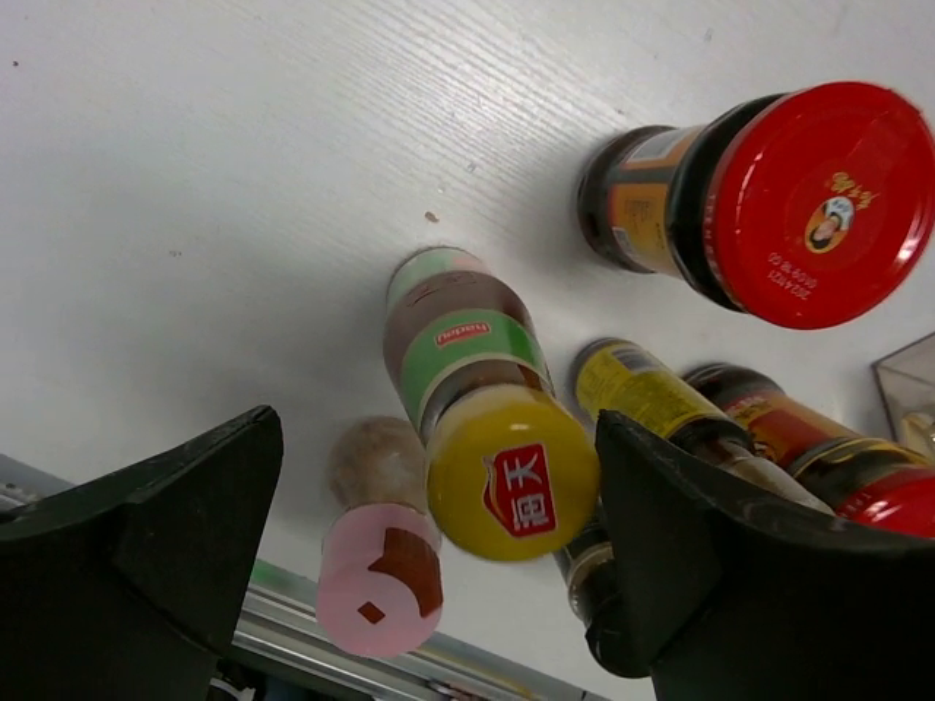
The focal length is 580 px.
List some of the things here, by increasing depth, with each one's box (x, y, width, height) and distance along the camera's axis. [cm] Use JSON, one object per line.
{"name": "yellow capped bottle", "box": [383, 248, 216, 313], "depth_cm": 10.0}
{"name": "red lidded jar", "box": [579, 82, 356, 247], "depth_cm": 15.2}
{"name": "red lidded jar", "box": [685, 364, 250, 173], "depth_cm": 18.8}
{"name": "clear plastic container", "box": [874, 334, 61, 126], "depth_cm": 29.9}

